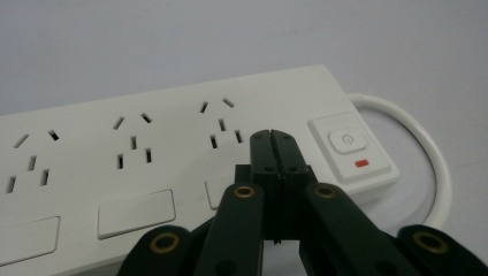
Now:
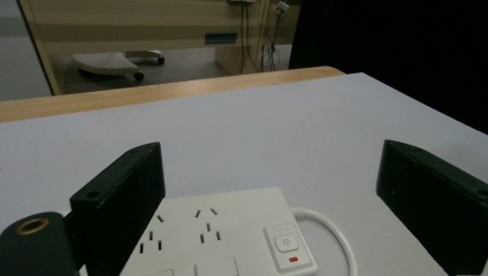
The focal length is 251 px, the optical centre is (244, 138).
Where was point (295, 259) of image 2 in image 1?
[364, 162]
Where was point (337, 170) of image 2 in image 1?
[401, 45]
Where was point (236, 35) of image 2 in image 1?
out of view
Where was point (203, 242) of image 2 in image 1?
[215, 146]
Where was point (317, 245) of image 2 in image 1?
[383, 144]
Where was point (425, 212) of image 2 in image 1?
on the gripper
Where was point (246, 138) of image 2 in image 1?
[266, 12]
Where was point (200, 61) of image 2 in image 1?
out of view
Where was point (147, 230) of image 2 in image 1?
[127, 135]
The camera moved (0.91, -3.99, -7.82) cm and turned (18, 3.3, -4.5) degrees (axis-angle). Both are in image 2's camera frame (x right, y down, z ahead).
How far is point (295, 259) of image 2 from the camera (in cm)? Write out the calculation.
Same point in image 1: (364, 162)
Lens distortion: small
With the camera's turn undone = (364, 162) rotated by (-18, -3.3, 4.5) degrees = (351, 255)
Parallax in x = 351 - 295 = 56 px
Pixels from centre = 351 - 244 = 107 px
Depth = (focal length * move right - pixels from centre * move ahead) / parallax = (251 * 0.91 - 107 * (-7.82)) / 56 = (228.41 - (-836.74)) / 56 = 1065.15 / 56 = 19.0 cm
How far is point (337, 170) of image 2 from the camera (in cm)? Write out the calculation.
Same point in image 1: (401, 45)
Lens distortion: small
With the camera's turn undone = (401, 45) rotated by (-18, -3.3, 4.5) degrees = (377, 140)
Parallax in x = 377 - 337 = 40 px
Pixels from centre = 377 - 244 = 133 px
Depth = (focal length * move right - pixels from centre * move ahead) / parallax = (251 * 0.91 - 133 * (-7.82)) / 40 = (228.41 - (-1040.06)) / 40 = 1268.47 / 40 = 31.7 cm
